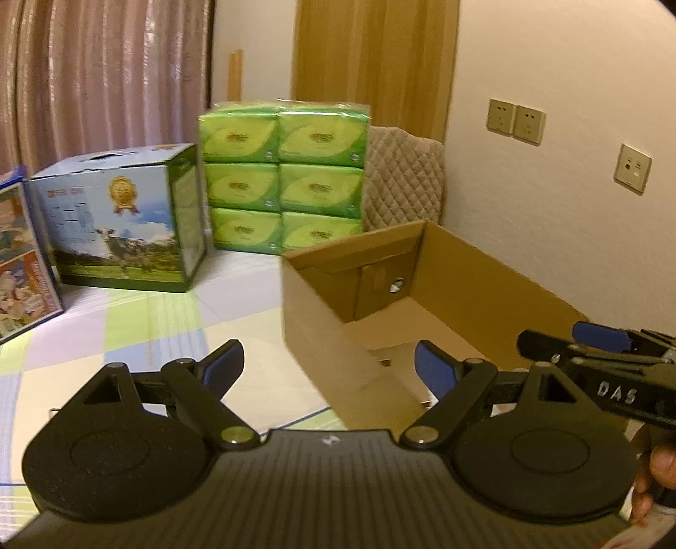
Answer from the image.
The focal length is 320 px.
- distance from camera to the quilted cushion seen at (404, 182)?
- Roughly 75.3 cm.
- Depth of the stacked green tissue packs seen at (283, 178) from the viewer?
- I'd estimate 46.8 cm.
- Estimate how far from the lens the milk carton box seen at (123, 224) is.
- The depth is 36.7 cm.
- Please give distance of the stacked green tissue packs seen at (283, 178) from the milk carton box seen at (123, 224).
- The distance is about 25.0 cm.
